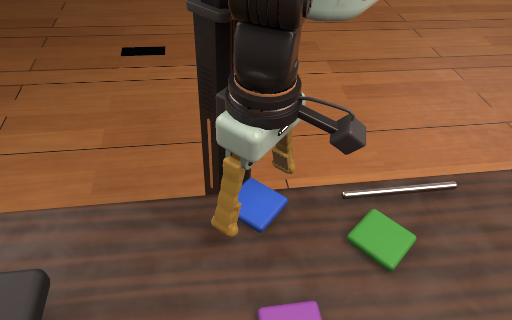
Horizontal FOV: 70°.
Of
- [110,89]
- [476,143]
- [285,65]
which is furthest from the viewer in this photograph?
[110,89]

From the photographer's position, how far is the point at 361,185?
0.487 metres

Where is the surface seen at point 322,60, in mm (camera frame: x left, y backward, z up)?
(-398, -2196, 595)

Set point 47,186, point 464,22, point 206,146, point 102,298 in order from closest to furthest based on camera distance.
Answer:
point 102,298
point 206,146
point 47,186
point 464,22

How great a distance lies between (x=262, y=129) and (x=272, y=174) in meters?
1.203

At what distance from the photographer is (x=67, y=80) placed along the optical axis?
75.21 inches

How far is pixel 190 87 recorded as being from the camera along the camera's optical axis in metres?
1.924

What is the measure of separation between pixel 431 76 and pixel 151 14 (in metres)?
1.852

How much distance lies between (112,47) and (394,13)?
6.627 feet

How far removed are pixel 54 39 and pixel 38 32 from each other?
0.149 metres

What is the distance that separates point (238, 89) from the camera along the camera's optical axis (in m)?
0.306

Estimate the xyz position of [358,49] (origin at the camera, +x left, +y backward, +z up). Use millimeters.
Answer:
(-647, -2318, 697)

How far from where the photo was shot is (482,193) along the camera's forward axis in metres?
0.489

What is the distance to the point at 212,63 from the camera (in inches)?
25.17

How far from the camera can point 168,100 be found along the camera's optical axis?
6.014ft

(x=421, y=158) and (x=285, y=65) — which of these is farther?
(x=421, y=158)

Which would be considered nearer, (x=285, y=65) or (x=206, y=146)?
(x=285, y=65)

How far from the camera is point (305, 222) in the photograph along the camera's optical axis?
1.444ft

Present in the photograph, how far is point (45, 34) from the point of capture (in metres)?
2.245

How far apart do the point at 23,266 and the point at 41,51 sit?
83.19 inches

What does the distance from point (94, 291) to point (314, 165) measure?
1.266 metres

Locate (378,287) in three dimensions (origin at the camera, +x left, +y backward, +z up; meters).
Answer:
(-0.129, -0.386, -0.134)

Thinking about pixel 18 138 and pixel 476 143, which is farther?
pixel 476 143
